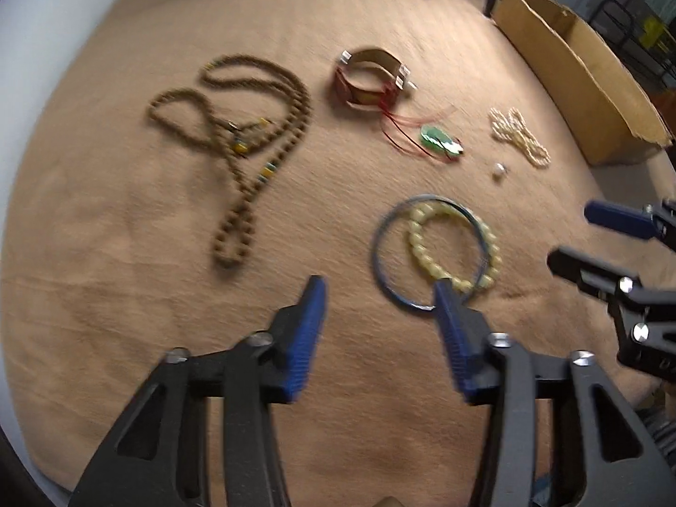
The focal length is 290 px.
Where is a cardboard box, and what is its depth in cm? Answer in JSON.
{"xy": [616, 126], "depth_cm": 18.8}
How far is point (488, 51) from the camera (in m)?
0.28
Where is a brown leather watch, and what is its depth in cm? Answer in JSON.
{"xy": [357, 97], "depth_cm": 19.6}
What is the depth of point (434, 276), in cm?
16.7
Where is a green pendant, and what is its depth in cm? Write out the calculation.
Position in the image: (435, 139)
Edges: (420, 131), (462, 152)
Size in the image = sqrt((462 - 420)^2 + (152 - 131)^2) = 47 px
Physical size ≈ 3.4 cm
Distance = focal length * physical size / size in the image = 290 * 3.4 / 47 = 21.0 cm
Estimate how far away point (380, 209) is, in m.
0.18
